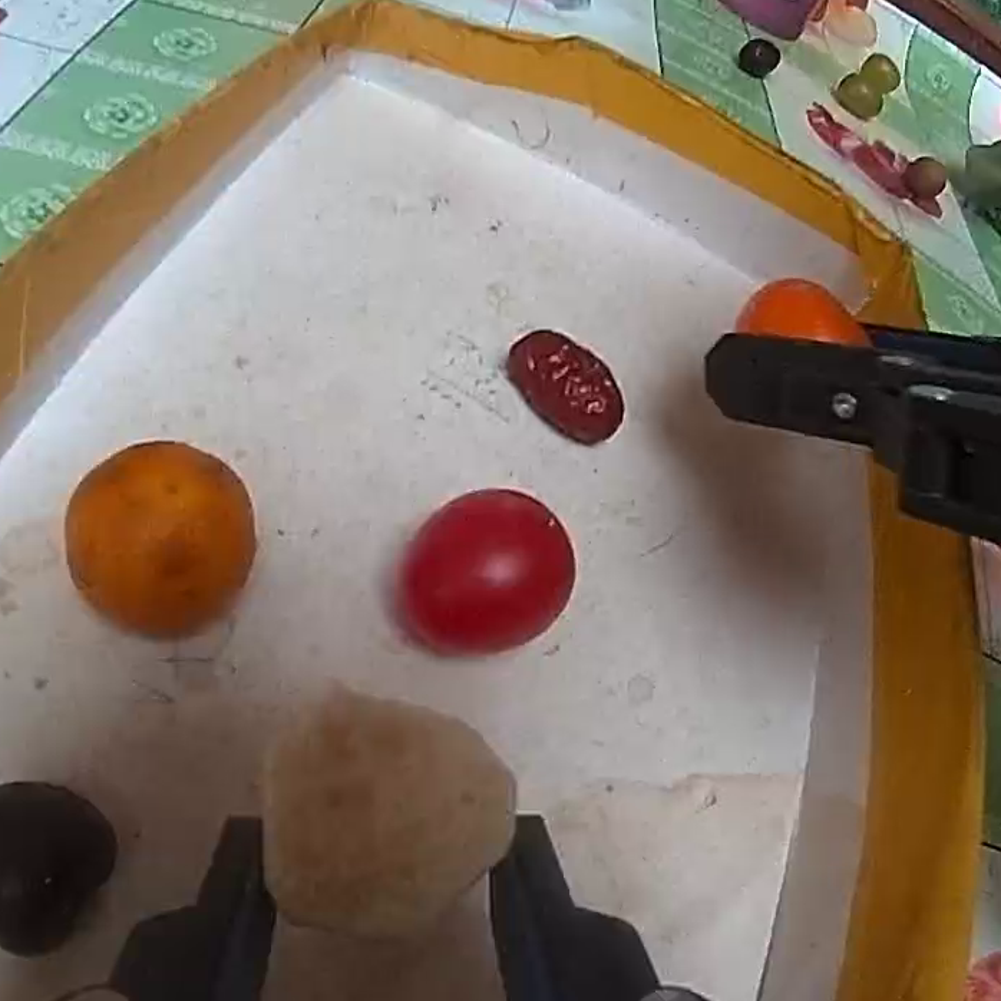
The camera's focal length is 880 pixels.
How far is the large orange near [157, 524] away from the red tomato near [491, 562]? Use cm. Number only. 5.7
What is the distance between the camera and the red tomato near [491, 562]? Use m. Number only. 0.151
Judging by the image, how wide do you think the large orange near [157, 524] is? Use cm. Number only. 3.1
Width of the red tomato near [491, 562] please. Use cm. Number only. 3.1
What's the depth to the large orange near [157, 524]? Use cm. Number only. 13.4
